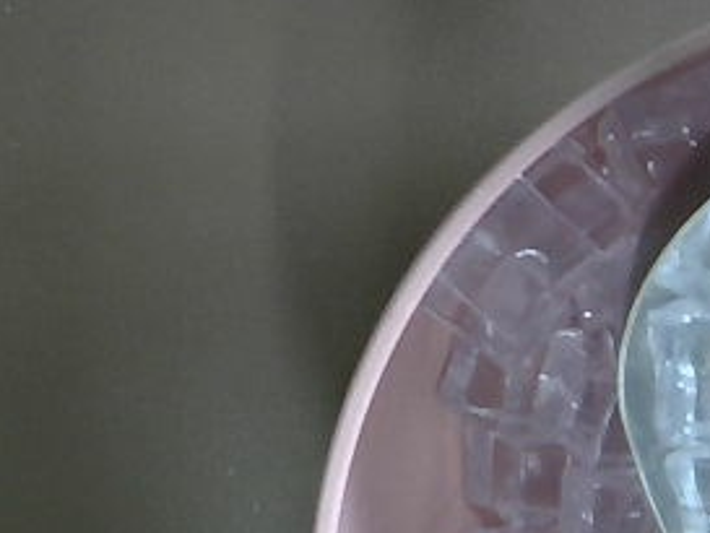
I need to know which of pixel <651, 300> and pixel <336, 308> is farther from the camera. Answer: Pixel <336, 308>
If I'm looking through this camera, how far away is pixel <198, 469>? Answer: 297 mm
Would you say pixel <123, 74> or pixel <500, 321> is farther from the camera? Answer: Pixel <123, 74>
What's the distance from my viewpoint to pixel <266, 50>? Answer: 283 mm
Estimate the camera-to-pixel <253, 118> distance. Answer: 285 mm
